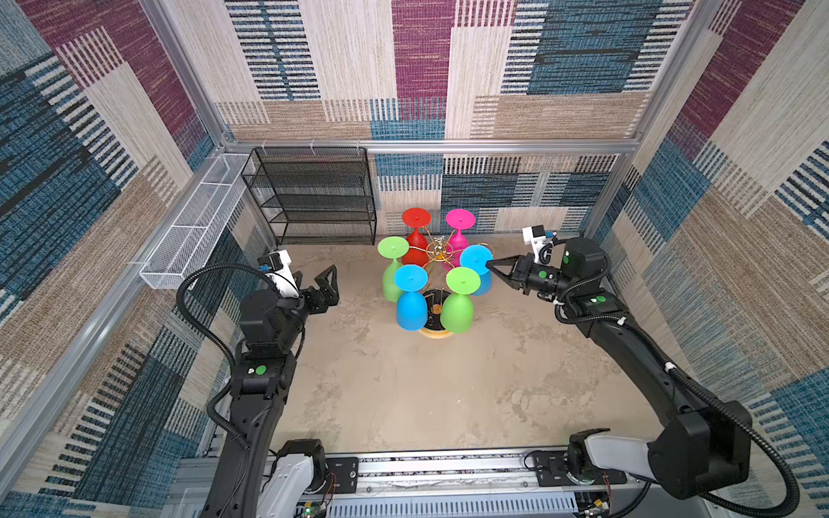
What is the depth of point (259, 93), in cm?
84.8
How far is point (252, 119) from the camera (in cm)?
90.5
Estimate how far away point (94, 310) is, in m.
0.573
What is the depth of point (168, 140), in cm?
75.5
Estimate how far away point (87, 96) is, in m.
0.565
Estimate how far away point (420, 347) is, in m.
0.959
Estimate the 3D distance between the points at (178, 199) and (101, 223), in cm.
20.5
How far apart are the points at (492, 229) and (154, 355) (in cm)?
107.3
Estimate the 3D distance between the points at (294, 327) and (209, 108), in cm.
67.1
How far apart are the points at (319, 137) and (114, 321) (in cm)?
65.5
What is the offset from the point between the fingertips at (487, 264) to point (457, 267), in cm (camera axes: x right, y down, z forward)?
-6.8, 0.8, -0.1
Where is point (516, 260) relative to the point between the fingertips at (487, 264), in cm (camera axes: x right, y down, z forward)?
5.3, -0.7, -4.4
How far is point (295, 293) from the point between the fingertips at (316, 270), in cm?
10.2
